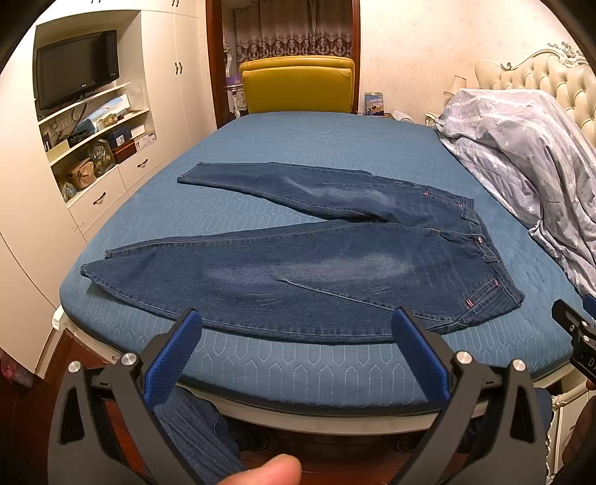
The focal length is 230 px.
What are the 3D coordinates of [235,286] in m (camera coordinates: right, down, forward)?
(-0.111, 0.067, 0.386)

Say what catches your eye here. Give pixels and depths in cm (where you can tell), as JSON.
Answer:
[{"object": "blue bed", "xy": [298, 149], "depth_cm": 91.2}, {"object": "yellow chair", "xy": [298, 84], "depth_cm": 144.5}, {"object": "TV", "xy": [76, 84]}]

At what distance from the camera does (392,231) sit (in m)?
0.462

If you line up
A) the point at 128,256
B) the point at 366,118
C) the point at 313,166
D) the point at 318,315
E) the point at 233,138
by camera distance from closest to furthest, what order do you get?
1. the point at 318,315
2. the point at 128,256
3. the point at 313,166
4. the point at 233,138
5. the point at 366,118

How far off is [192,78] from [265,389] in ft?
9.611

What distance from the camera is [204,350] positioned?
30.1cm

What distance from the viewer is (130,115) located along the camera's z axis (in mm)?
1357

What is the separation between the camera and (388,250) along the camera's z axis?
16.93 inches

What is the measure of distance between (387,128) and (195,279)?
1.375 meters

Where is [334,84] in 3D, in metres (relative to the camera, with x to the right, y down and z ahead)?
(0.261, -1.225, 1.416)

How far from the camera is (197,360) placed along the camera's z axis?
0.957 ft

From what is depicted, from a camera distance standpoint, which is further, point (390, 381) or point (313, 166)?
point (313, 166)

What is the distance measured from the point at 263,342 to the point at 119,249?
1.558 feet

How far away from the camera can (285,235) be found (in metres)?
0.480

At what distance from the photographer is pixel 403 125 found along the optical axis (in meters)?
1.363

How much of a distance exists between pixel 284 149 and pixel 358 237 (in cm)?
63.8

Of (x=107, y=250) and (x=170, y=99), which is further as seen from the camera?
(x=170, y=99)

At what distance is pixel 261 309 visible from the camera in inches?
13.76
